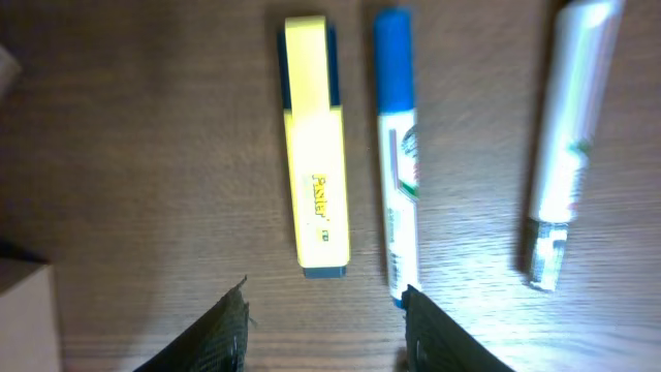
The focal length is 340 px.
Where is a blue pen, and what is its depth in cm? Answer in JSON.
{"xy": [394, 58], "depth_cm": 13.4}
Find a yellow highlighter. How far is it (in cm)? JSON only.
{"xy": [306, 39], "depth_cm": 13.0}
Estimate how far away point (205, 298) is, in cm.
18.9
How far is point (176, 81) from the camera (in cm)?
15.2
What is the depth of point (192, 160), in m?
0.164
